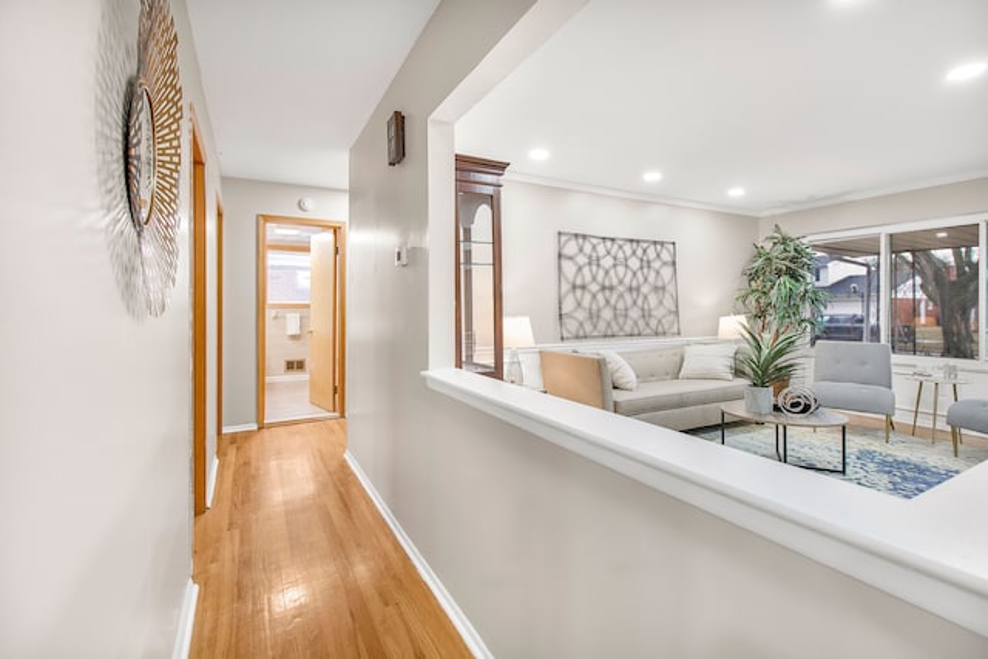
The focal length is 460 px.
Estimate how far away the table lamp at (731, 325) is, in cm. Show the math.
Opposite edges: (718, 323), (746, 323)
Actual span ≈ 34.8 cm
Apparent span = 746 - 718 = 28 px
Depth = focal length · actual span / apparent span = 460 · 34.8 / 28 = 571.7 cm
